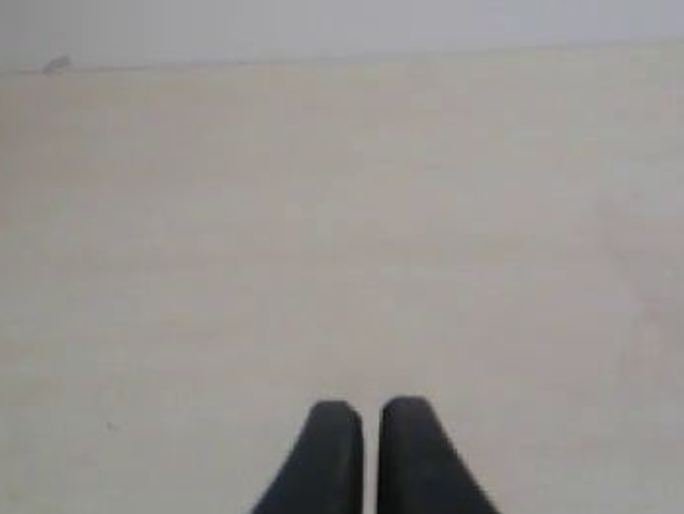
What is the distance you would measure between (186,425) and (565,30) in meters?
0.424

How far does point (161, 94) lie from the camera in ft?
2.160

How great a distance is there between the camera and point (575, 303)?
0.439m

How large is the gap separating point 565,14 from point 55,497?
0.475 m

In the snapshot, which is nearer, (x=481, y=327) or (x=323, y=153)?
(x=481, y=327)

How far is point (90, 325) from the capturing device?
1.477ft

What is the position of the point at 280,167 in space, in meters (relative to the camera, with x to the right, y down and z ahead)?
(-0.036, -0.053, 0.562)

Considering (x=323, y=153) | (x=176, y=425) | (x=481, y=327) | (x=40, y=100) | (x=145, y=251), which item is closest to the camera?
(x=176, y=425)

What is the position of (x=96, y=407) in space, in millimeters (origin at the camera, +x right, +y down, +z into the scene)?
(-101, 62, 404)

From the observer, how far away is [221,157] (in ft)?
1.898

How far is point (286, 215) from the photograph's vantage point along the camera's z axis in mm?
517

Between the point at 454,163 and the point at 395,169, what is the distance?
0.113 feet

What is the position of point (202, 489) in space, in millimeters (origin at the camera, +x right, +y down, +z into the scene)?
(-51, 86, 363)

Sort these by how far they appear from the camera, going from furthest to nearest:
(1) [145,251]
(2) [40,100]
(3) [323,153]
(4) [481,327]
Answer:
(2) [40,100] → (3) [323,153] → (1) [145,251] → (4) [481,327]

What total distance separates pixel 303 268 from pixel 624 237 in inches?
6.37

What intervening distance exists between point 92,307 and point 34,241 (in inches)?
2.97

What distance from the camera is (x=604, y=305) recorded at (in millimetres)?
436

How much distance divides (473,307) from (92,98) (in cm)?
34.3

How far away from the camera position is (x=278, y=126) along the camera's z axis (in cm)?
60.8

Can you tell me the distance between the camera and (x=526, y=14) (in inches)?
26.22

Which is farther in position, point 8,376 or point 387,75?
point 387,75

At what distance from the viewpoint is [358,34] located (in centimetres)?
67.8
